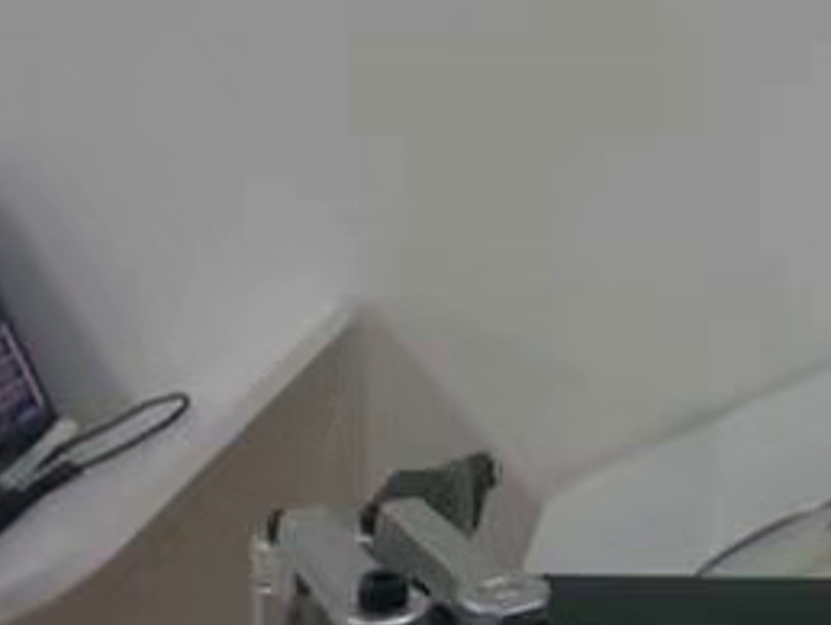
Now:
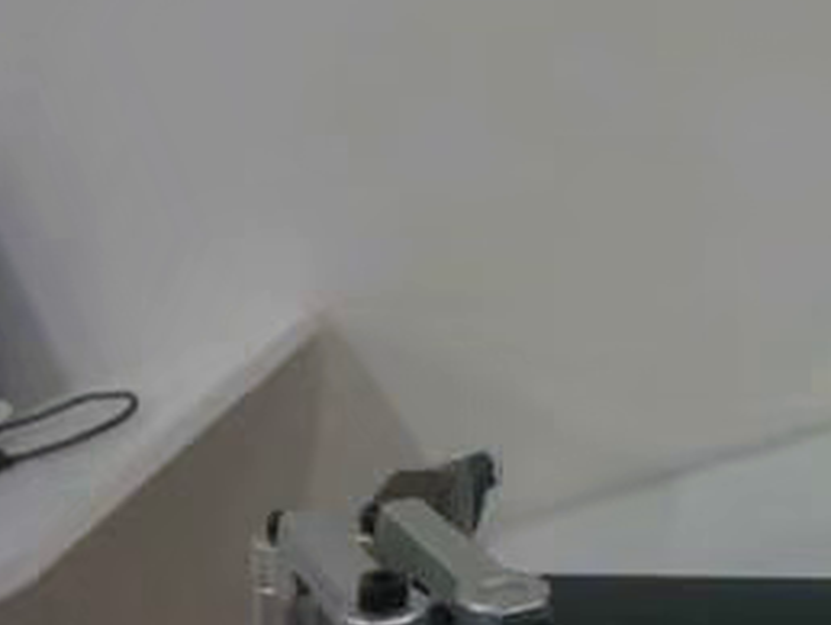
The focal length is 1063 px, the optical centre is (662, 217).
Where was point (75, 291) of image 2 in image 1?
[125, 311]
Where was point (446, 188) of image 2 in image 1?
[461, 165]
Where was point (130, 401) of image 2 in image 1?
[183, 401]
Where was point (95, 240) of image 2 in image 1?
[136, 259]
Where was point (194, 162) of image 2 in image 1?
[220, 172]
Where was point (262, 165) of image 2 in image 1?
[284, 167]
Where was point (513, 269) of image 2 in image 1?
[536, 235]
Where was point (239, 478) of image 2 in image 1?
[302, 471]
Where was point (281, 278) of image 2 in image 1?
[316, 273]
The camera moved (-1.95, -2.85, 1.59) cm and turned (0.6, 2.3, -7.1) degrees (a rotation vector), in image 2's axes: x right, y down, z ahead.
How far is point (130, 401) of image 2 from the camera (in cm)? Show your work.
In image 1: (183, 401)
Lens distortion: small
With the camera's turn undone = (183, 401) rotated by (-0.6, -2.3, 7.1) degrees = (110, 352)
Disparity in y = 352 - 401 = -49 px
Pixels from centre = 352 - 217 = 135 px
Depth = (focal length * move down - pixels from centre * move ahead) / disparity = (1063 * (-2.85) - 135 * 1.59) / (-49) = (-3029.55 - 214.65) / (-49) = -3244.2 / (-49) = 66.2 cm
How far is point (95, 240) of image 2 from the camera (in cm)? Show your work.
In image 1: (136, 259)
Lens distortion: small
With the camera's turn undone = (136, 259) rotated by (-0.6, -2.3, 7.1) degrees = (80, 202)
Disparity in y = 202 - 240 = -38 px
Pixels from centre = 202 - 217 = -15 px
Depth = (focal length * move down - pixels from centre * move ahead) / disparity = (1063 * (-2.85) - (-15) * 1.59) / (-38) = (-3029.55 - (-23.85)) / (-38) = -3005.7 / (-38) = 79.1 cm
